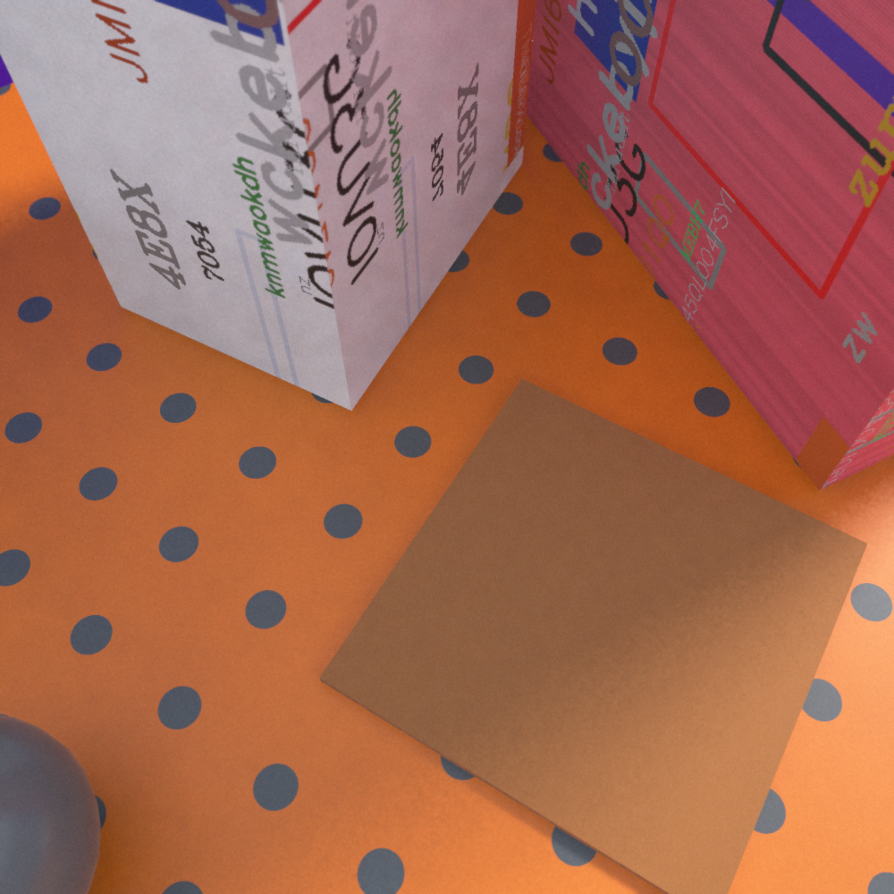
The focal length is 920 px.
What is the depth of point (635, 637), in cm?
18.6
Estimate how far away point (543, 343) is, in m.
0.227
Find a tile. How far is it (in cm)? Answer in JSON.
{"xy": [605, 637], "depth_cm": 18.6}
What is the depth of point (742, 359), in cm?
21.3
